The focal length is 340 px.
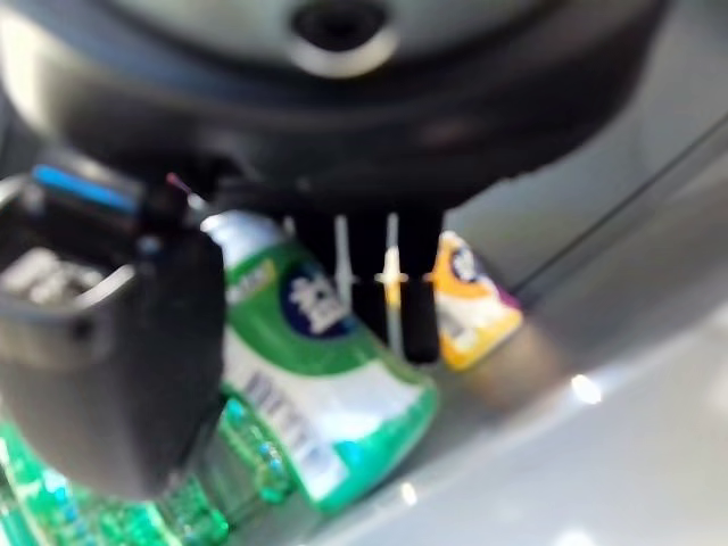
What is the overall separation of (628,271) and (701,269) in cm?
6.9

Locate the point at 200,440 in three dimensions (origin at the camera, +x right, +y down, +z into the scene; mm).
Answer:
(-34, 33, 72)

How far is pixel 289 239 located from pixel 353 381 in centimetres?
4.3

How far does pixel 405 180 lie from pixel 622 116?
251 millimetres

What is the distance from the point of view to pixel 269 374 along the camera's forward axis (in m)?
0.081

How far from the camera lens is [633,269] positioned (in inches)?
4.84

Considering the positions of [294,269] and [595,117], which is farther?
[294,269]

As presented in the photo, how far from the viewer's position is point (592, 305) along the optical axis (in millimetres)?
124

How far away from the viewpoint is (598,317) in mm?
94

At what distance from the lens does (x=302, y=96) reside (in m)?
0.045

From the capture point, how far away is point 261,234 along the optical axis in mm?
93

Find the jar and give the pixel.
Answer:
(313,375)

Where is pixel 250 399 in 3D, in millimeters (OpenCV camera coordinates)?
(-26, 27, 81)

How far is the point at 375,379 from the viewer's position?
82 millimetres

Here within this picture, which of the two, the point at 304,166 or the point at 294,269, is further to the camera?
the point at 294,269

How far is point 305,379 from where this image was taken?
0.081 metres

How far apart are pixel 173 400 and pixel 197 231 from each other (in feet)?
0.101

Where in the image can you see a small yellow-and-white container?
(472, 303)

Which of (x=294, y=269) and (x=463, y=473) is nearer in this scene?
(x=463, y=473)
